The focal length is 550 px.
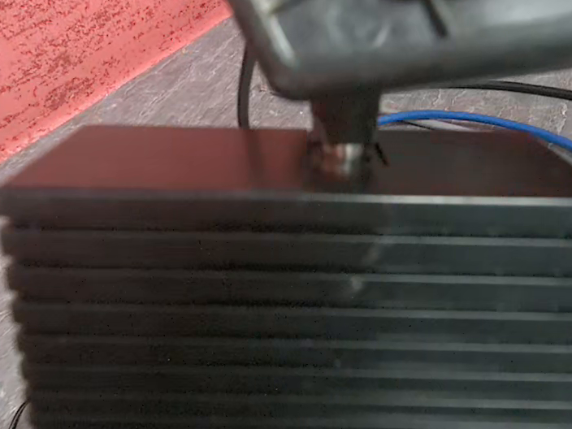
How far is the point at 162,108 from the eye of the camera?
0.503m

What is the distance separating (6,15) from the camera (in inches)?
18.59

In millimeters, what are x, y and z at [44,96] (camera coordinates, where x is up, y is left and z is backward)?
(108, 232, -526)

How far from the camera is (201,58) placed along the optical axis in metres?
0.556

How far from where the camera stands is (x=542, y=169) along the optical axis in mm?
62

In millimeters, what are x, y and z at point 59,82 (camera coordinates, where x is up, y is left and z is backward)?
(121, 220, -531)

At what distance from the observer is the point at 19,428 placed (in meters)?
0.304

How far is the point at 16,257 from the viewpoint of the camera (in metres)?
0.059

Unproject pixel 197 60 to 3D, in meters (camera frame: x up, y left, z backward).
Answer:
(0.148, 0.090, -0.554)

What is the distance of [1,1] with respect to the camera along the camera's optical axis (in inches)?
18.30

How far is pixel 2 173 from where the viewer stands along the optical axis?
18.95 inches

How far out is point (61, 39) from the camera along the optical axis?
51.6 centimetres
